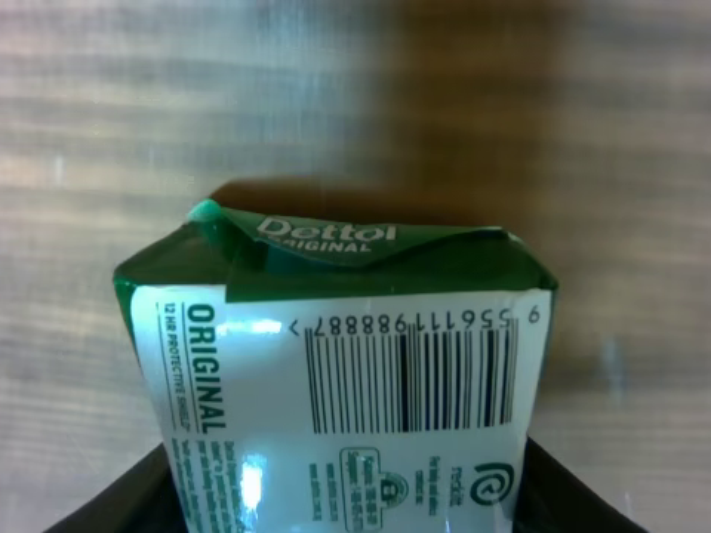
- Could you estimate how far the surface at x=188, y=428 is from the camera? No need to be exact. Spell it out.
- six centimetres
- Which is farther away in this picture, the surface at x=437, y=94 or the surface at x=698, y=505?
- the surface at x=698, y=505
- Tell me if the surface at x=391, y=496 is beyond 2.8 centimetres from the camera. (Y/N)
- Y
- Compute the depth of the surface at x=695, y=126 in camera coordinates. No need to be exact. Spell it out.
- seven centimetres
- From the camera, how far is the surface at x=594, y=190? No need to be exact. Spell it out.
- eight centimetres
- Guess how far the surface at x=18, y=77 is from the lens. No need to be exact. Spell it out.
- eight centimetres
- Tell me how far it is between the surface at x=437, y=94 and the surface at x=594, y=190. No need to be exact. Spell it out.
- three centimetres
